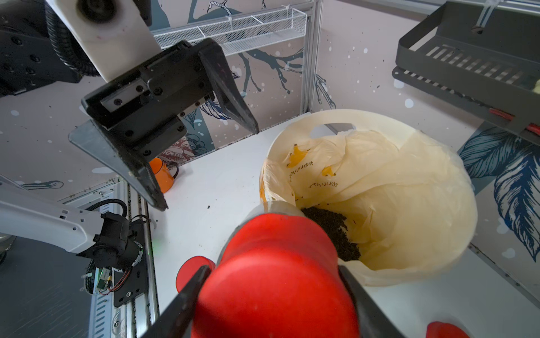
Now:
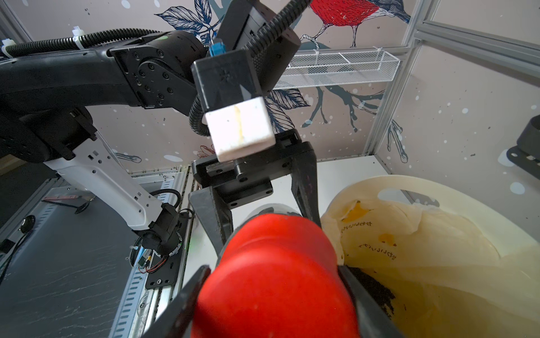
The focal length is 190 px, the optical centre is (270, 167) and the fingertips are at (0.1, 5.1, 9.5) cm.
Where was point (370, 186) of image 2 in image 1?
[301, 128]
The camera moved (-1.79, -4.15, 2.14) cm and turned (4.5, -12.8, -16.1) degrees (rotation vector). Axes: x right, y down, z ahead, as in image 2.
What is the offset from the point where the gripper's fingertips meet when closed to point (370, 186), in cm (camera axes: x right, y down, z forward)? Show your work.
Match in image 1: (301, 128)
Lens distortion: small, but non-square pixels can throw off triangulation
Estimated depth ≈ 30.6 cm
Right of the camera ≈ 16.0 cm
Down from the camera ≈ 2.9 cm
Offset = (right, down, depth) - fingertips = (16.0, 2.9, 30.6) - (0.1, 5.1, 9.5) = (15.9, -2.2, 21.1) cm
Is that point where the fingertips would close? no
